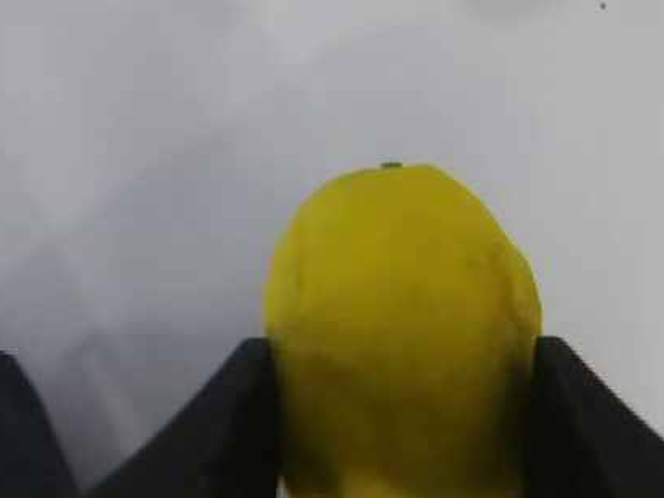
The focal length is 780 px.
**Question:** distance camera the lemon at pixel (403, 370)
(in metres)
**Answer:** Approximately 0.102 m.

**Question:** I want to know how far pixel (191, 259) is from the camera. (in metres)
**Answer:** Estimated at 0.335 m.

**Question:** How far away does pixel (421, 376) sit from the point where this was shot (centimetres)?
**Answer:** Its depth is about 10.2 cm.

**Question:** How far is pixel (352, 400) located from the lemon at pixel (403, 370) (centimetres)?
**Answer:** They're about 0.8 cm apart.

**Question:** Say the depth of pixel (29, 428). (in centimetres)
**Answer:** Roughly 30.3 cm from the viewpoint.

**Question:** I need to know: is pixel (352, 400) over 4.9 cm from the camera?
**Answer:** Yes

